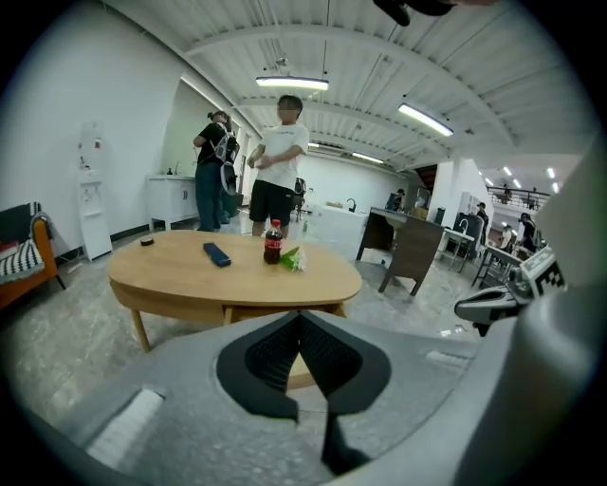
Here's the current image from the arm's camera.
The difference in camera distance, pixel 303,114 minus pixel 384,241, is 1.3 m.
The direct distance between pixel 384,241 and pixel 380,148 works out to 4.2 m.
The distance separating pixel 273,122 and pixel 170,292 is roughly 5.3 m.
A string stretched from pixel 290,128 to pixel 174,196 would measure 1.7 m.
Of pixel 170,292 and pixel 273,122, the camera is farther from pixel 273,122.
